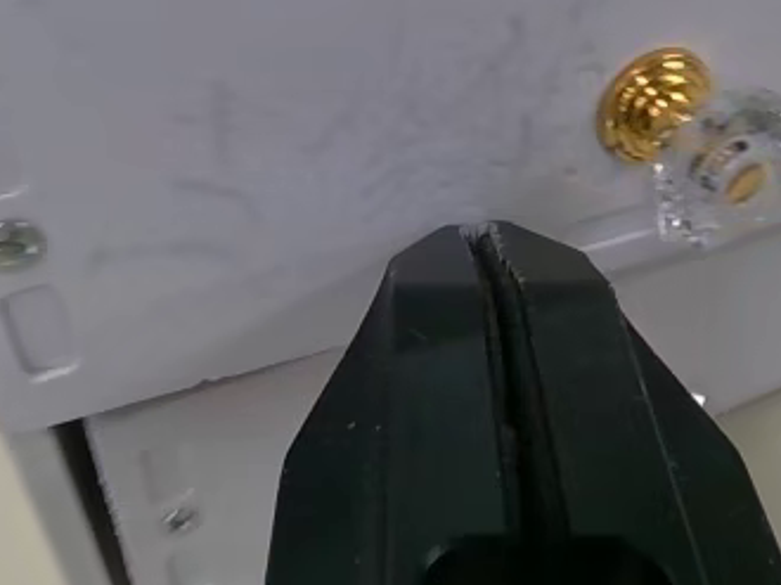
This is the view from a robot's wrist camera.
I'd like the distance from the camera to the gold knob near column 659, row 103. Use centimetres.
9.7 cm
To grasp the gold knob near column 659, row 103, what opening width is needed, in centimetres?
1.3 cm
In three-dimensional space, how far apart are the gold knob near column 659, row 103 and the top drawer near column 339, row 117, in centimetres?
3.5 cm
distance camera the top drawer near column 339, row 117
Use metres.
0.085 m
